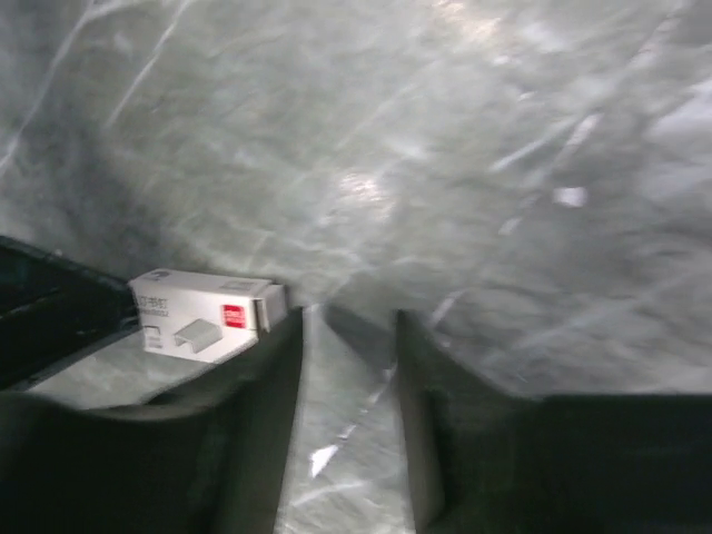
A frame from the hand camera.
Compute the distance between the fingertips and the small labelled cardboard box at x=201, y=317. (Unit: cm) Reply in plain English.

5.4 cm away.

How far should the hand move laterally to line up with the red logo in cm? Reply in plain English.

About 4.0 cm to the left.

